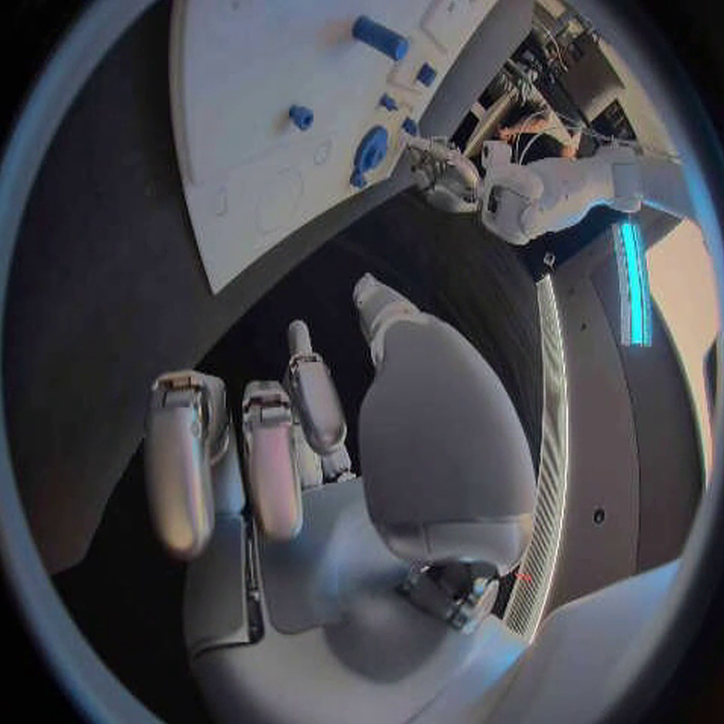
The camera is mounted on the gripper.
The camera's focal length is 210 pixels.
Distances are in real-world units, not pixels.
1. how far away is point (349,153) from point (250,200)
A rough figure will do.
around 14 centimeters
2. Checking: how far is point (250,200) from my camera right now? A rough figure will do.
around 14 centimeters
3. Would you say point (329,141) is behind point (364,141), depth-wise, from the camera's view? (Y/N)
N
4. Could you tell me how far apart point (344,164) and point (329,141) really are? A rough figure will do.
around 6 centimeters
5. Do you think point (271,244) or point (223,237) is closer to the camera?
point (223,237)
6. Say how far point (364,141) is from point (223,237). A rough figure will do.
around 20 centimeters
